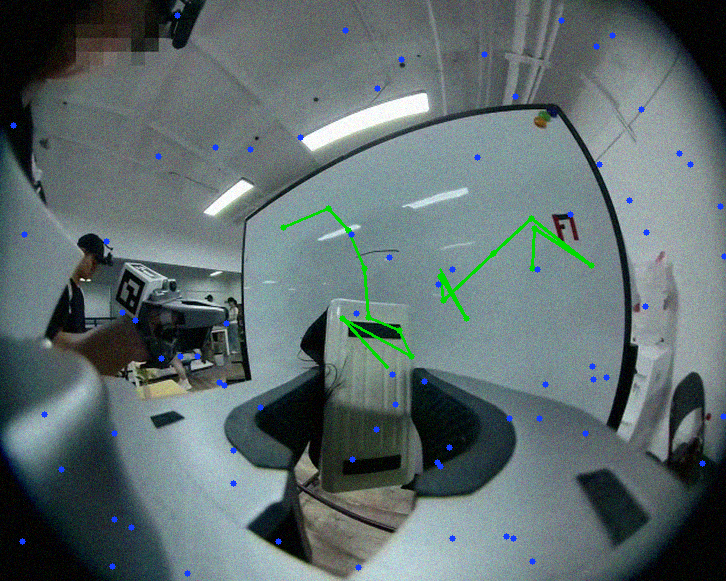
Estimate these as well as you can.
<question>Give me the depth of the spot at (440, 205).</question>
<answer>Estimated at 0.328 metres.</answer>
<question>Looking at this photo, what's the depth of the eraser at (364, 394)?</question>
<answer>Around 0.090 metres.</answer>
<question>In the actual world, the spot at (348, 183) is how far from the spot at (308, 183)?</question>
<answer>I'd say 0.171 metres.</answer>
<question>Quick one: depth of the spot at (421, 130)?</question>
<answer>The depth is 0.340 metres.</answer>
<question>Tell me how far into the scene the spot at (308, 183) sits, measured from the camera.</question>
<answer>That's 0.517 metres.</answer>
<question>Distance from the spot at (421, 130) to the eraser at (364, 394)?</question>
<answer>My estimate is 0.556 metres.</answer>
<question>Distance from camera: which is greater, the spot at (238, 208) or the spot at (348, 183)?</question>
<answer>Probably the spot at (238, 208).</answer>
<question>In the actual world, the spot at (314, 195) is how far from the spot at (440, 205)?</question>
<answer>~0.383 metres</answer>
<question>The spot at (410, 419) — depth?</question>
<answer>0.087 metres or so.</answer>
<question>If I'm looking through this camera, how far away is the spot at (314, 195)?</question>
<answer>Looks like 0.501 metres.</answer>
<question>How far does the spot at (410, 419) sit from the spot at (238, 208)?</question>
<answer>roughly 5.042 metres</answer>
